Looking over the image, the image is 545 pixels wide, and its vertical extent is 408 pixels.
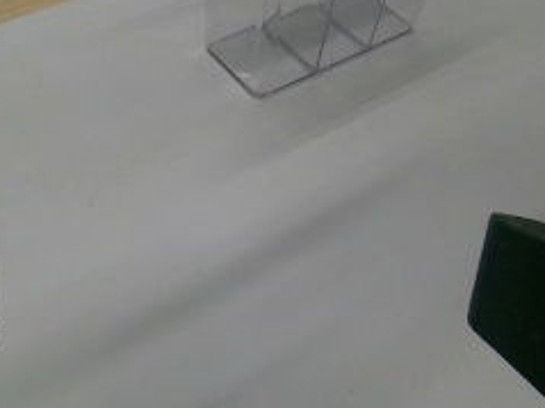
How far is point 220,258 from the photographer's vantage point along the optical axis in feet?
0.744

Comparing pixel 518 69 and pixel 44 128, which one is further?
pixel 518 69

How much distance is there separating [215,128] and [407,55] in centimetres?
13.4

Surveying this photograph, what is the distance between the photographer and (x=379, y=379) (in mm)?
204

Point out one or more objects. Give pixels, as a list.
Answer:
- clear plastic holder [313, 21]

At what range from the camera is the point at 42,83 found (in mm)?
281

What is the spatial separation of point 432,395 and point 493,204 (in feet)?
0.351

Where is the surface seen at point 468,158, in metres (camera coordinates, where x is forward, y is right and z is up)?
(0.280, 0.101, 0.024)

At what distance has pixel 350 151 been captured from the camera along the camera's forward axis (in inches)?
10.77

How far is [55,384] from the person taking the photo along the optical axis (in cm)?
18.4

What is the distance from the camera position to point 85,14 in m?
0.321

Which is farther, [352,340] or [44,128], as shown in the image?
[44,128]

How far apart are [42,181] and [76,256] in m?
0.050

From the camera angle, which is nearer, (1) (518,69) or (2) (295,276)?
(2) (295,276)

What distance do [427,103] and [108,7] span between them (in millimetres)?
214

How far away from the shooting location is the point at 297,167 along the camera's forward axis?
0.263 m

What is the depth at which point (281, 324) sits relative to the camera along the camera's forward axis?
0.695ft

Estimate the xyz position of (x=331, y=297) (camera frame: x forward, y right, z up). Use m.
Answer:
(0.222, 0.025, -0.041)
